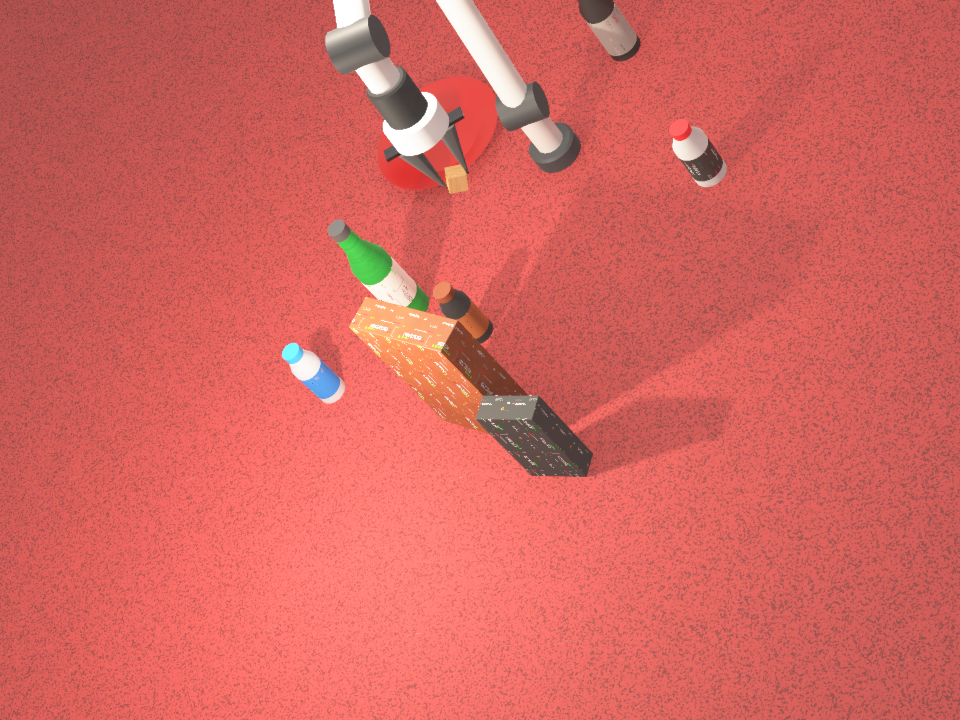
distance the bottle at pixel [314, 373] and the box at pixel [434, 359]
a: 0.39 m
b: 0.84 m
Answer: a
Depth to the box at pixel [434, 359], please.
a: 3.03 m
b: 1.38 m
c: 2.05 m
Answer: a
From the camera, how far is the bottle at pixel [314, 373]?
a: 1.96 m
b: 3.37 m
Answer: b
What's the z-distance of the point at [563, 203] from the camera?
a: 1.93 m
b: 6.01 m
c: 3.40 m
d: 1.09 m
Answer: c
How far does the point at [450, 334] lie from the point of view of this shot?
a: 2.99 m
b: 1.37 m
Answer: a
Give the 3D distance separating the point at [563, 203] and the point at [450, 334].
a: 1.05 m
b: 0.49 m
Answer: b
